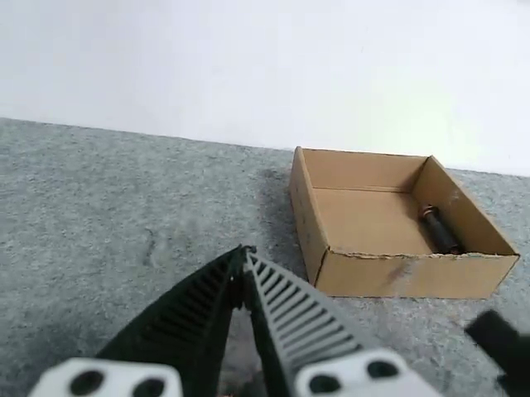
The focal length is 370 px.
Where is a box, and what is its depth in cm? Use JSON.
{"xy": [389, 274], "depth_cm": 27.3}
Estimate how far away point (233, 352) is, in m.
0.230
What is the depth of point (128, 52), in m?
0.419
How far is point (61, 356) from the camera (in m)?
0.226
